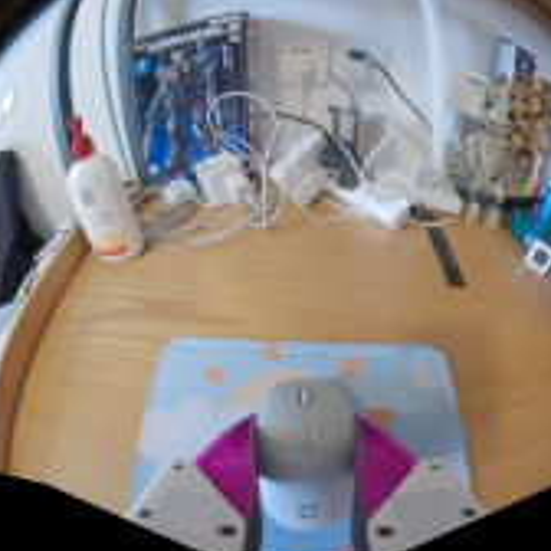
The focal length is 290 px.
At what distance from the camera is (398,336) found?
0.242 m

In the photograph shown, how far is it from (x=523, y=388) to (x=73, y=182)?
20.79 inches

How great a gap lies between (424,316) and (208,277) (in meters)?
0.232

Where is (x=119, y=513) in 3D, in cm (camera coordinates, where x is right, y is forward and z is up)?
(-13.1, 13.4, -17.7)

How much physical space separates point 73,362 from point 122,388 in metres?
0.082

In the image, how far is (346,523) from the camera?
0.132 meters

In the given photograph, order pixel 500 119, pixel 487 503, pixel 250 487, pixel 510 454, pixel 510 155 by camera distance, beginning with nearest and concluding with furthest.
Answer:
pixel 250 487
pixel 487 503
pixel 510 454
pixel 500 119
pixel 510 155

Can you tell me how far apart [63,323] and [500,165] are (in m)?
0.660

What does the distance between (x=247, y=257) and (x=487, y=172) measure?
1.282 feet

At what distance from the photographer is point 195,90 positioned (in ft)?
1.141

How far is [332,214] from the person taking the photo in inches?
15.22

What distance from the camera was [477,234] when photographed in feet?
1.173

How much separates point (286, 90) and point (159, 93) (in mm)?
206

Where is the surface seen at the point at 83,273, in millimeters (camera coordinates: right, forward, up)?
(-274, 339, 11)

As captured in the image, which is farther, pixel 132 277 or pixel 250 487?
pixel 132 277

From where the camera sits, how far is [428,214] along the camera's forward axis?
0.383m

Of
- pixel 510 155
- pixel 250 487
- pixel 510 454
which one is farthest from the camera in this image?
pixel 510 155

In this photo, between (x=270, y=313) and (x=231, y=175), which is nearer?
(x=270, y=313)

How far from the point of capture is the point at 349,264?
1.034 feet

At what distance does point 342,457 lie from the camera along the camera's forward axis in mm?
110

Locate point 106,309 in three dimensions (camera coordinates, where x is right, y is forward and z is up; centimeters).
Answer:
(-19.6, 28.8, -3.4)

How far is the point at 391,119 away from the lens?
0.410 meters
